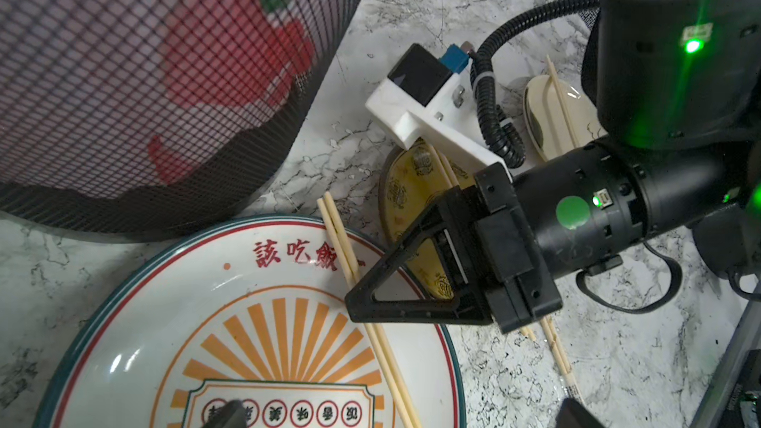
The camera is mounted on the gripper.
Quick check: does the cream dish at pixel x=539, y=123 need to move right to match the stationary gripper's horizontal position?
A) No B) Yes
A)
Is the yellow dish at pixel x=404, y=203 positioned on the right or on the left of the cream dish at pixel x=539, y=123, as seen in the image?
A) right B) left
B)
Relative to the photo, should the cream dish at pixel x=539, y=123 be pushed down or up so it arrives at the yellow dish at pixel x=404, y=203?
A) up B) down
B)
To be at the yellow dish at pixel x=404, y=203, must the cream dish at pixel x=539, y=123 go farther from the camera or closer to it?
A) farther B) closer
B)
